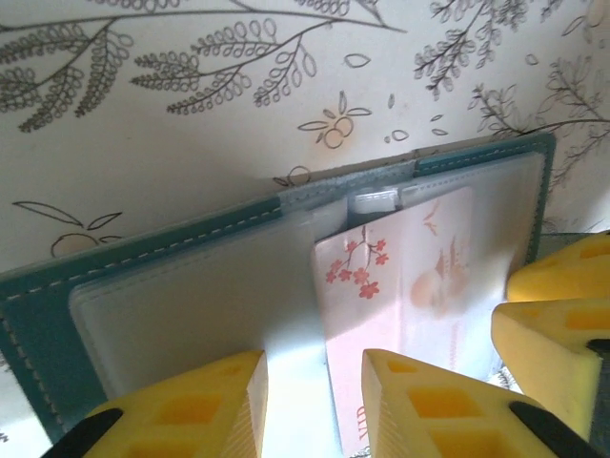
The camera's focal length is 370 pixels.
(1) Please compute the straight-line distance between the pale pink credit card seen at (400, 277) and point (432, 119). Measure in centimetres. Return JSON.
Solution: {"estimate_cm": 4.5}
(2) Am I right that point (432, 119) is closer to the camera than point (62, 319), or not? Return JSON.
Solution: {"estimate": false}
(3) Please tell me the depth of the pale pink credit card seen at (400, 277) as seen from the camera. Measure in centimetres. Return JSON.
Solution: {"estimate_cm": 10.8}
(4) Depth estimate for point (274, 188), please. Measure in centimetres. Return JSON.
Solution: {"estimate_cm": 9.2}
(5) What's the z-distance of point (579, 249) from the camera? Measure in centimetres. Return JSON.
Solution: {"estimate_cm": 12.5}
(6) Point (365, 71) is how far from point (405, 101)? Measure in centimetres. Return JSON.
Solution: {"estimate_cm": 1.5}
